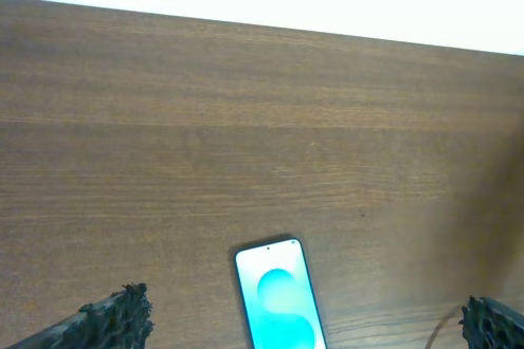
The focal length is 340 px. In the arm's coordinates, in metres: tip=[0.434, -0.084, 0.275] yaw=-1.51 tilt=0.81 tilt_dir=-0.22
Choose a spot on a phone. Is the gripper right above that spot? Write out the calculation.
Phone: pixel (281, 306)
Going straight down, the gripper lands at: (233, 304)
Offset right in the image ≈ 0.049 m
Offset up in the image ≈ -0.001 m
Image right, in the arm's axes = (cos(yaw), sin(yaw)) = (cos(-1.51), sin(-1.51)) = (0.061, -0.998)
Image up, in the arm's axes = (-sin(yaw), cos(yaw)) = (0.998, 0.061)
Move = offset right × image right + offset up × image up = 0.049 × (0.061, -0.998) + (-0.001) × (0.998, 0.061) = (0.002, -0.049) m
New position = tip + move = (0.434, -0.084) + (0.002, -0.049) = (0.436, -0.133) m
Length of the move = √(0.002² + (-0.049)²) = 0.049 m
Lined up (within 0.02 m)? 0.049 ≥ 0.02, so no
